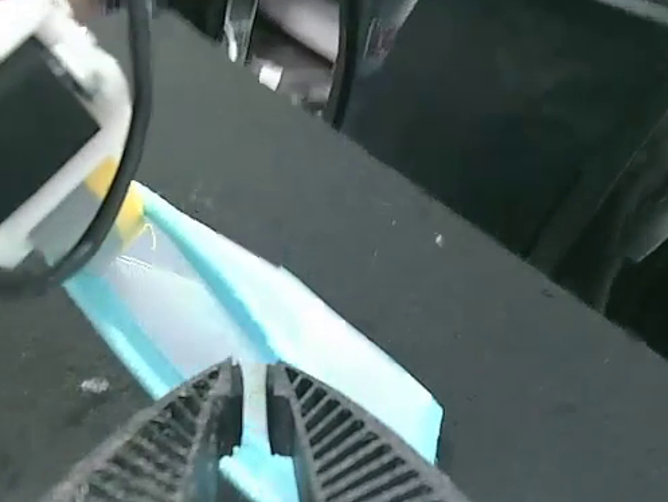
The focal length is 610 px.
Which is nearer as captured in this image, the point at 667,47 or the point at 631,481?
the point at 631,481

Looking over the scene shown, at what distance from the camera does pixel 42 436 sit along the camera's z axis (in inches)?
9.80

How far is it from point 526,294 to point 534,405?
94 mm

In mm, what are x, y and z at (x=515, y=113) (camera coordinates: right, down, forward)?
(195, -147, 678)

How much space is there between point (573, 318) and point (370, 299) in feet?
0.469

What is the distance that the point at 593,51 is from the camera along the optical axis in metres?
0.623

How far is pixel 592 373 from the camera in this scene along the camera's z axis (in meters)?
0.377

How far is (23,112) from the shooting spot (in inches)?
5.04

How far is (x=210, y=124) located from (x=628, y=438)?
1.126 feet

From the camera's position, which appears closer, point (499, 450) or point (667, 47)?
point (499, 450)

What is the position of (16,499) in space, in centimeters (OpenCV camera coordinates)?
(-12.4, 9.7, 22.9)

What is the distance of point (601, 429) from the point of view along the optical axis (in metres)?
0.345

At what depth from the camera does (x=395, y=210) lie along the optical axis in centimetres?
44.5

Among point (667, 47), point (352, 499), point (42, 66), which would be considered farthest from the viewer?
point (667, 47)

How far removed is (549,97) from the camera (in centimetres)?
65.6

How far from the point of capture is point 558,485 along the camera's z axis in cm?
30.9

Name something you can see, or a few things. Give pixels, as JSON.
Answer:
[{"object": "pouch", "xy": [276, 318]}]

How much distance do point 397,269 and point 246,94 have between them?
214 millimetres
